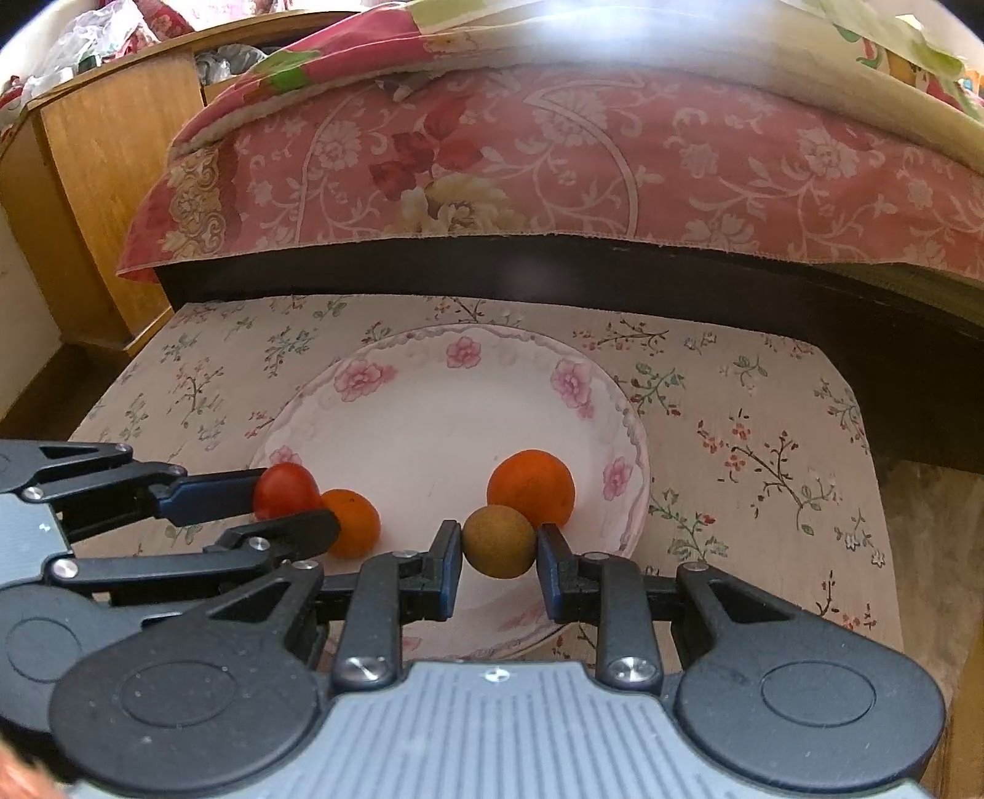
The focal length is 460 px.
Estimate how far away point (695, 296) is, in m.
0.269
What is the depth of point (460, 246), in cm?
29.4
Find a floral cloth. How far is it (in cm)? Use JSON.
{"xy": [768, 430], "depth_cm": 21.7}
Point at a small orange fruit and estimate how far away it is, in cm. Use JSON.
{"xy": [353, 523], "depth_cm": 18.0}
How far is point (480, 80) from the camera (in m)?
0.230
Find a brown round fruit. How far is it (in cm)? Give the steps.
Pixel: (498, 541)
Edges: (499, 505), (499, 579)
Apparent size = 579 - 505 = 74 px
Physical size ≈ 2.3 cm
Distance = focal length · physical size / apparent size = 460 · 2.3 / 74 = 14.3 cm
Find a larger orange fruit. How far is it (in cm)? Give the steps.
Pixel: (531, 487)
Edges: (495, 468), (574, 505)
Apparent size = √((574 - 495)² + (505 - 468)²) = 87 px
Physical size ≈ 3.5 cm
Distance = focal length · physical size / apparent size = 460 · 3.5 / 87 = 18.5 cm
